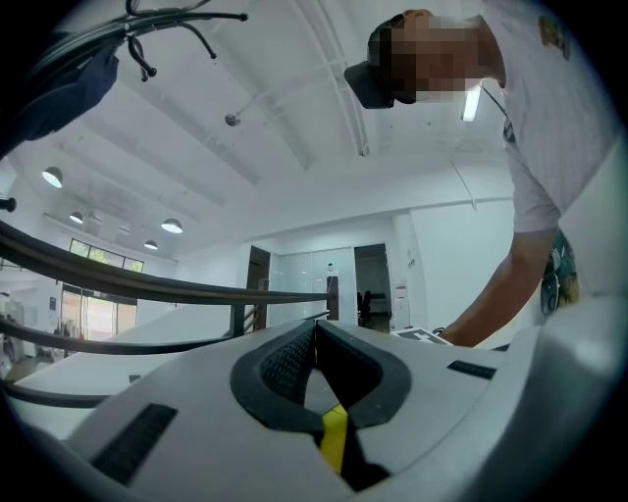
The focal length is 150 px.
farthest of the surface at 286,241 and the surface at 318,117: the surface at 286,241
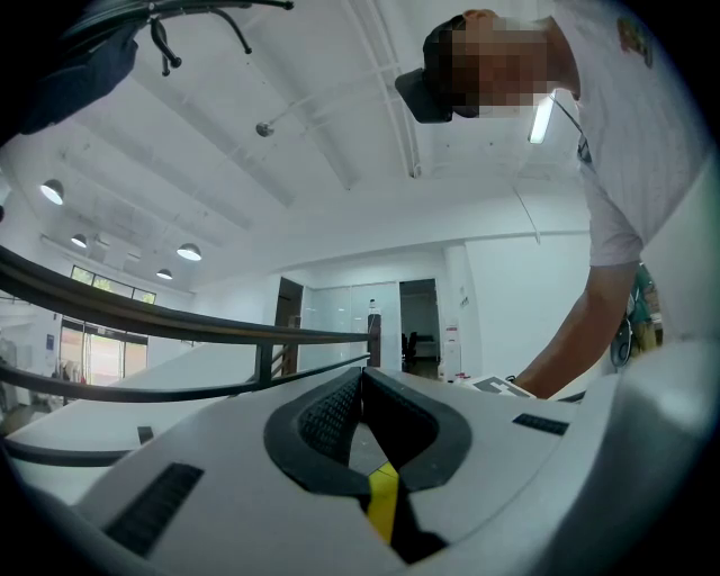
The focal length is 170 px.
farthest of the surface at 466,183 and the surface at 380,174: the surface at 380,174
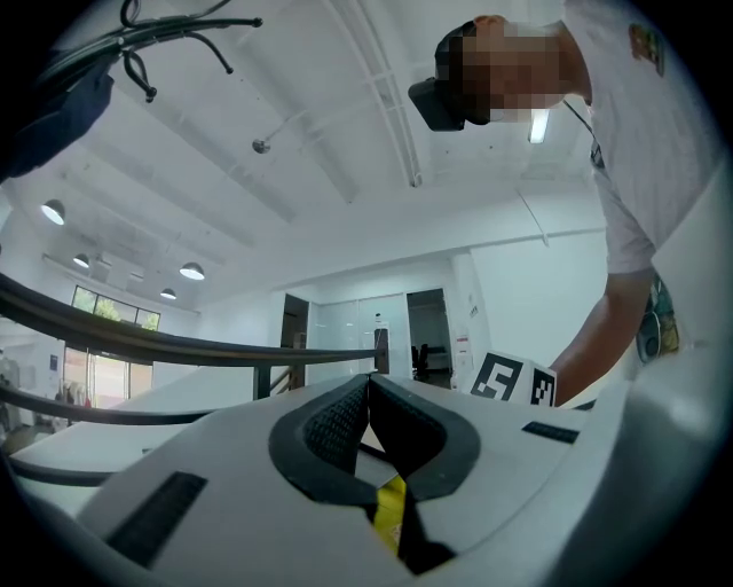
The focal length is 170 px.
farthest of the surface at 482,182 and the surface at 250,249: the surface at 250,249
